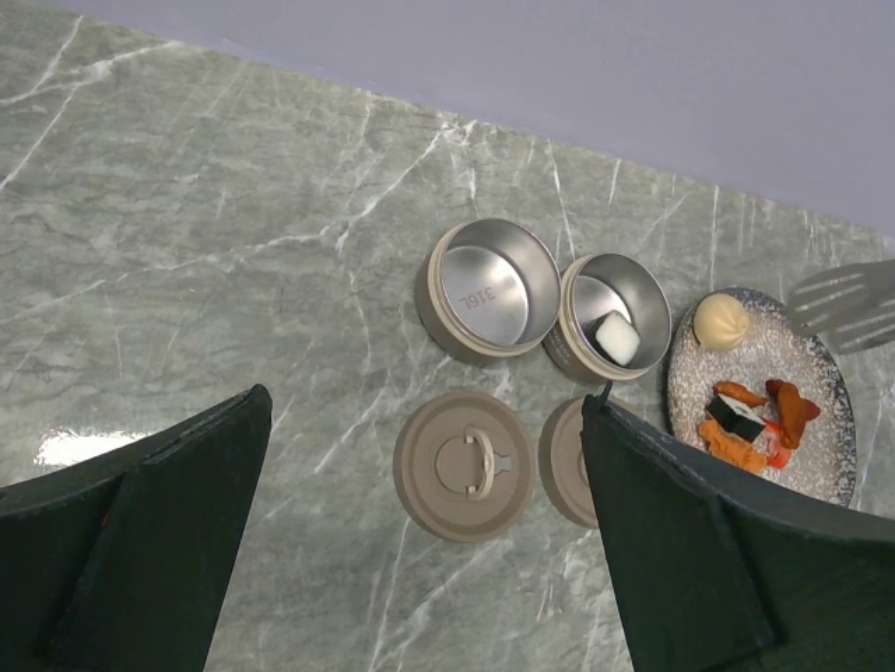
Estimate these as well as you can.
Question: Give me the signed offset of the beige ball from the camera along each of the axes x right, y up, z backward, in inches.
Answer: (10.8, 0.7, -21.2)

